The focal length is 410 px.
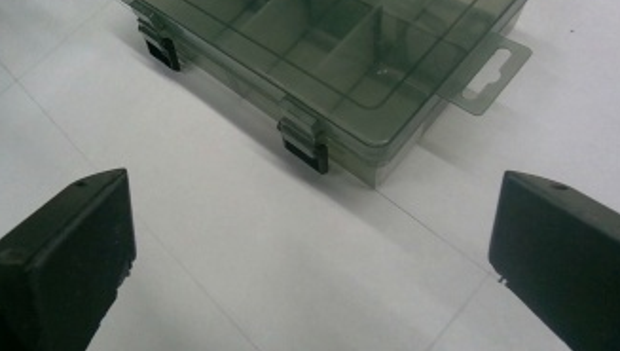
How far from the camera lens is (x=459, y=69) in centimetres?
18.2

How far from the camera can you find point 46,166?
0.786ft

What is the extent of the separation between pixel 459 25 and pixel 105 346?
0.22 meters

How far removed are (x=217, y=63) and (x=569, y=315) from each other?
0.18 metres

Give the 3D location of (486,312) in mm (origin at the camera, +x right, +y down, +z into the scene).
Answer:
(73, 57, 180)

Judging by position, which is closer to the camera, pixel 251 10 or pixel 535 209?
pixel 535 209

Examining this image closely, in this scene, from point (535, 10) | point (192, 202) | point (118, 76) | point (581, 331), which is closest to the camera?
point (581, 331)

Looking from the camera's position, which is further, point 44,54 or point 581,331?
point 44,54

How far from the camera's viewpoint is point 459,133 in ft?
0.70

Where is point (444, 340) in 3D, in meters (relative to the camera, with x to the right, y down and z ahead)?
(0.056, 0.069, 0.178)

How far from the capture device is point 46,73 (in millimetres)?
272

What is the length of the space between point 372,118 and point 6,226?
217mm

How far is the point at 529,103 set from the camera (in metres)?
0.22

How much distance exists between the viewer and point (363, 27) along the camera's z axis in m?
0.20

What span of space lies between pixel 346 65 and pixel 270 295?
0.386 feet

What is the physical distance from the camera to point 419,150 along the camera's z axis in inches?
8.41

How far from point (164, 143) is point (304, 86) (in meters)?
0.10

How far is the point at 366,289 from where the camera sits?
18.9cm

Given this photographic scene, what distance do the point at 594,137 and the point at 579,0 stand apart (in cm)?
8.6

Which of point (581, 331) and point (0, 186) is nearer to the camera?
point (581, 331)

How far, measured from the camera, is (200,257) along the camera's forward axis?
205 millimetres

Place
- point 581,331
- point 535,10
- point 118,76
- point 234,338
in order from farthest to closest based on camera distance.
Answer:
1. point 118,76
2. point 535,10
3. point 234,338
4. point 581,331

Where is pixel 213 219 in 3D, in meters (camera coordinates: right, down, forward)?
(-0.051, 0.023, 0.212)
